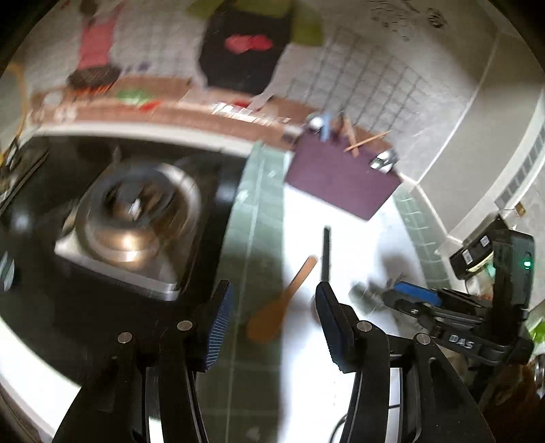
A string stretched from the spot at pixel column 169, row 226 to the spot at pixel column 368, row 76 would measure four hundred forty-three millimetres.
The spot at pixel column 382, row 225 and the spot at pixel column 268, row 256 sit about two hundred sixty-five millimetres from each other.
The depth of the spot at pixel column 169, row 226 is two hundred thirty millimetres.
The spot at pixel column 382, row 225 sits three hundred eighty-four millimetres from the camera.
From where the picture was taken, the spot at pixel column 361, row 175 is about three hundred seven millimetres away.
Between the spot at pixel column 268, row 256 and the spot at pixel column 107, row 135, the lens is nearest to the spot at pixel column 268, row 256.
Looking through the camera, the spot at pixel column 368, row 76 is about three hundred four millimetres away.
